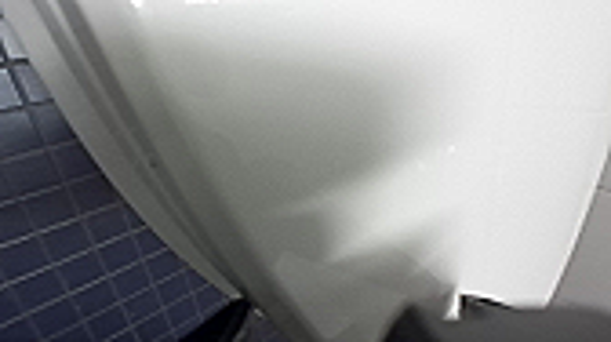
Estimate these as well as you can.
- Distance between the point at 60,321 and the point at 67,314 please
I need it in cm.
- 1.3 centimetres
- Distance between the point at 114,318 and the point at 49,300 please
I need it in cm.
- 9.9 centimetres
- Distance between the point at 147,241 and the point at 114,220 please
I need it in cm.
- 6.4 centimetres
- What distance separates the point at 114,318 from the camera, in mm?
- 521 millimetres
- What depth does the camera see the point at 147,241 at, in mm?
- 533 millimetres
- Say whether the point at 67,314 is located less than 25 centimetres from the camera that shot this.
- No
